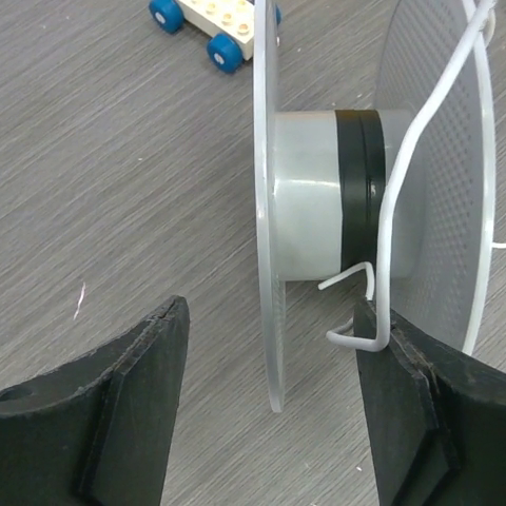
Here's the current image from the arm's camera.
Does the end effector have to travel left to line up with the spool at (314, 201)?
Nope.
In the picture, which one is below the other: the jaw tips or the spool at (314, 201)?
The jaw tips.
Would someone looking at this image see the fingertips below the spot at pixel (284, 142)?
Yep.
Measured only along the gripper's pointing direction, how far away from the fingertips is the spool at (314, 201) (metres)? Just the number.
0.048
